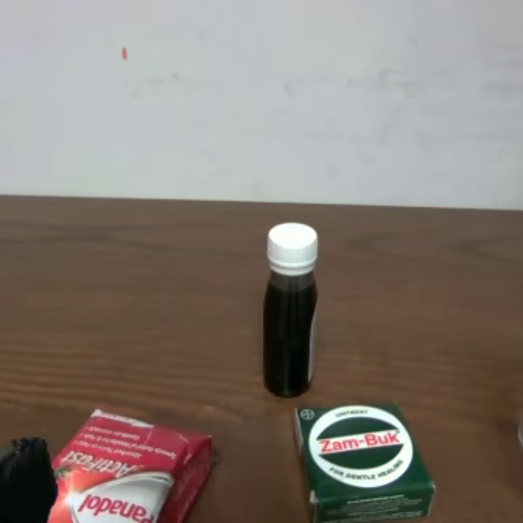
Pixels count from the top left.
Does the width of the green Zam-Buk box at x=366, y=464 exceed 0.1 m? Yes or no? no
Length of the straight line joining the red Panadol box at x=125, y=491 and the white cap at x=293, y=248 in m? 0.151 m
